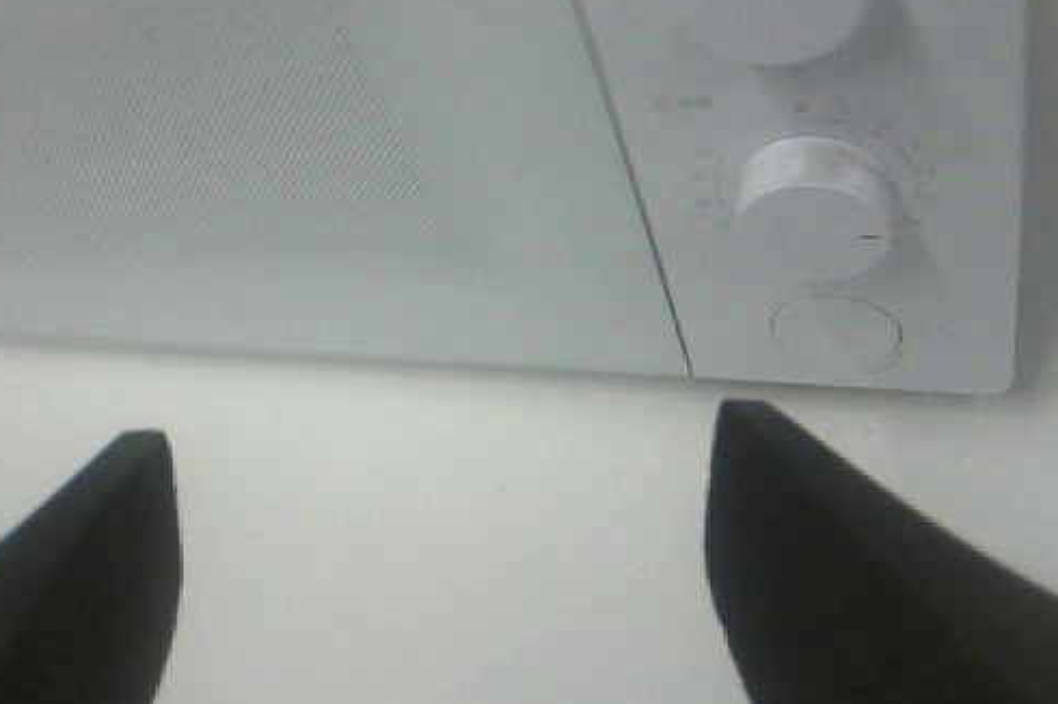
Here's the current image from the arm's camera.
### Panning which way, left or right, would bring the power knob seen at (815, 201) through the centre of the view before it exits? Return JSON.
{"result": "right"}

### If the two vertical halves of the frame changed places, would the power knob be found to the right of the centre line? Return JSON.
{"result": "no"}

